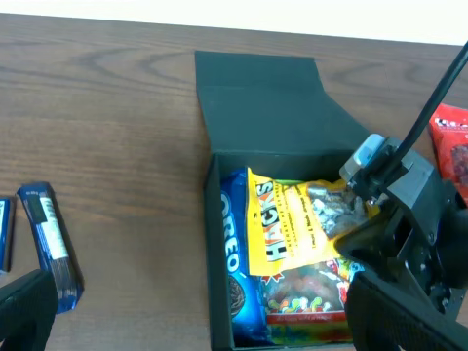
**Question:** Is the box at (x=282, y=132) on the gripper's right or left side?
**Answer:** Right.

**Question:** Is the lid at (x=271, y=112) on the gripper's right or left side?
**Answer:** Right.

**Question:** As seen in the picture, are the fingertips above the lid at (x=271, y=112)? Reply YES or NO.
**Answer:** NO.

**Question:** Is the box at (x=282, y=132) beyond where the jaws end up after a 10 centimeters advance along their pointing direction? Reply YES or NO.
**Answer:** YES.

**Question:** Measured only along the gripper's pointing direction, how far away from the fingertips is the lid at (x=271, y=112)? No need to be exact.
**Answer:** 34 centimeters.

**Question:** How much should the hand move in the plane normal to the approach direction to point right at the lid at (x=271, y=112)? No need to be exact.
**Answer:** 9 centimeters to the right, then 4 centimeters down.

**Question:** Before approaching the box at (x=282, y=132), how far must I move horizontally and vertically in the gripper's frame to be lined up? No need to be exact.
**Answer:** 10 centimeters to the right, then 4 centimeters down.

